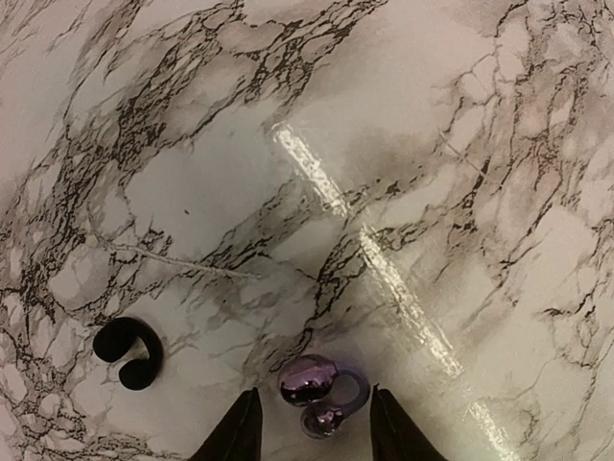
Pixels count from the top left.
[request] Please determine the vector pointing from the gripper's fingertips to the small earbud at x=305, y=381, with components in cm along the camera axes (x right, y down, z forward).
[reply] -0.3, -1.1, -0.5
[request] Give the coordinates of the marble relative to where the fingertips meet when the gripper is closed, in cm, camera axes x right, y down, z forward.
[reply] 1.7, -7.0, 0.8
